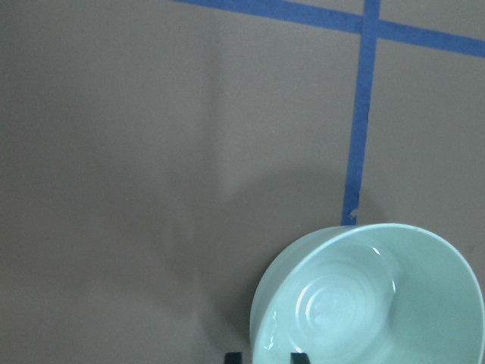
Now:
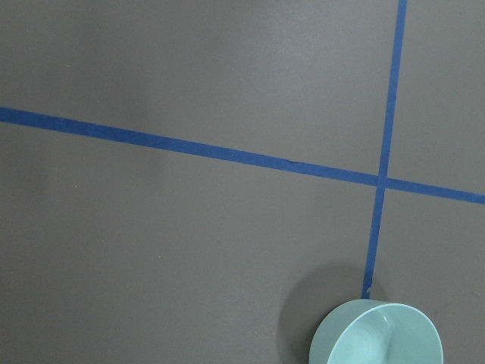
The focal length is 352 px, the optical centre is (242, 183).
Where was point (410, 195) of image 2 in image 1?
[422, 51]
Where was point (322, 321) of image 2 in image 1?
[272, 263]
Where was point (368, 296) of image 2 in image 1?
[354, 222]
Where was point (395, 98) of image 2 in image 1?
out of view
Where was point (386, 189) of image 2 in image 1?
[379, 41]
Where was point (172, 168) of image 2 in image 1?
out of view
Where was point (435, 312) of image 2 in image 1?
[470, 246]
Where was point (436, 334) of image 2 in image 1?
[472, 277]
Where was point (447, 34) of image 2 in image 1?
out of view
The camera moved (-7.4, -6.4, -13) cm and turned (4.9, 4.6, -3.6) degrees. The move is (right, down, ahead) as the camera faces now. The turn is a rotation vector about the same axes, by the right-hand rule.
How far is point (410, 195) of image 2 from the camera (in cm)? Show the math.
In image 1: (422, 51)
Lens distortion: small
Without the rotation = (422, 51) rotated by (-4.9, -4.6, 3.6) degrees = (390, 98)
Shift in y = 98 - 195 = -97 px
Pixels from centre = 98 - 183 = -85 px
Depth = (focal length × move down - pixels from centre × move ahead) / shift = (352 × (-6.4) - (-85) × (-13)) / (-97) = (-2252.8 - 1105) / (-97) = -3357.8 / (-97) = 34.6 cm
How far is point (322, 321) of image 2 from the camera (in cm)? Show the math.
In image 1: (272, 263)
Lens distortion: small
Without the rotation = (272, 263) rotated by (-4.9, -4.6, 3.6) degrees = (238, 296)
Shift in x = 238 - 322 = -84 px
Pixels from centre = 238 - 242 = -4 px
Depth = (focal length × move right - pixels from centre × move ahead) / shift = (352 × (-7.4) - (-4) × (-13)) / (-84) = (-2604.8 - 52) / (-84) = -2656.8 / (-84) = 31.6 cm
